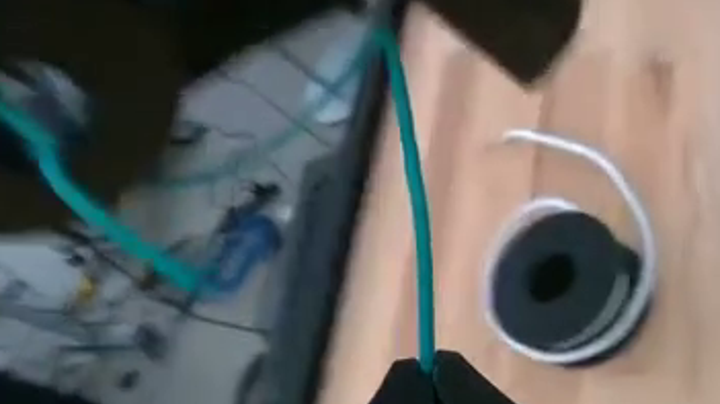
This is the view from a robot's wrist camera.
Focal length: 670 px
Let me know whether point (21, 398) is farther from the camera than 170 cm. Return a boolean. true
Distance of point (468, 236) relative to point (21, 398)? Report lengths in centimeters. 223.8 cm
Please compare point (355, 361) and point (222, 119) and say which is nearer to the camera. point (355, 361)
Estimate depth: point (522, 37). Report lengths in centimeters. 12.0 cm
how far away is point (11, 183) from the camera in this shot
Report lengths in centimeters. 14.6 cm
